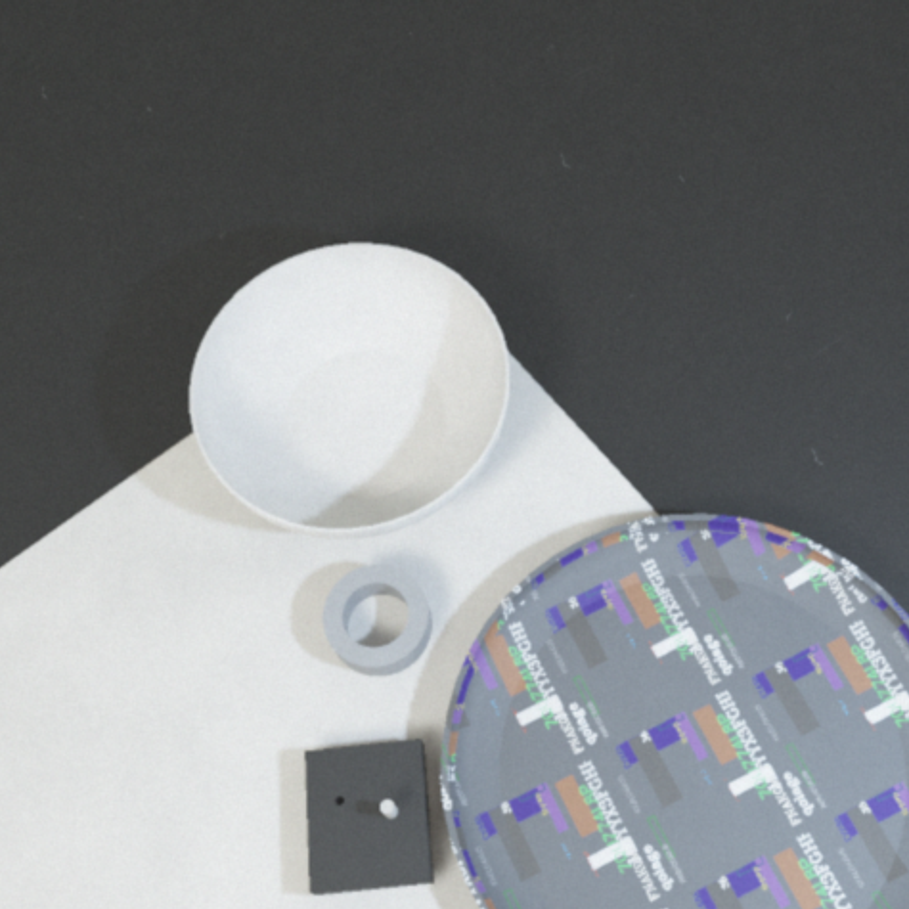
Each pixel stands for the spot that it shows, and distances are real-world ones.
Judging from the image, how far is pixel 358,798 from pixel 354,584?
0.101 m

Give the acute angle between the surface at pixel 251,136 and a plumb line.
90 degrees

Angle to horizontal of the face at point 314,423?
0 degrees

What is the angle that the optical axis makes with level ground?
66 degrees

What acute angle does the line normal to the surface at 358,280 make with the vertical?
60 degrees

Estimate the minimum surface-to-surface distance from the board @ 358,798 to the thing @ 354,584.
0.035 m

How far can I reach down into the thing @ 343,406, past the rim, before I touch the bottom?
0.048 m

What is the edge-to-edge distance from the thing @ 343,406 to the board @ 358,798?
0.095 m

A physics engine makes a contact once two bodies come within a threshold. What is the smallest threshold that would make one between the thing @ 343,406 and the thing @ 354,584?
0.014 m

